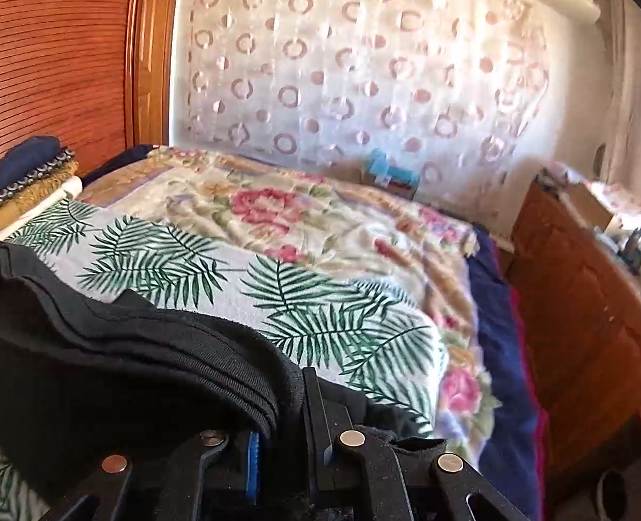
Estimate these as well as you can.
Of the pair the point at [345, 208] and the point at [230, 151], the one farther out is the point at [230, 151].
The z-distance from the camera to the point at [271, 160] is 1.95 m.
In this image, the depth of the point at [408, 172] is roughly 1.75 m.
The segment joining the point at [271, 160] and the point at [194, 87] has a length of 0.73 m.
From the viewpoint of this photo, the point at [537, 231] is 1.48 m away.
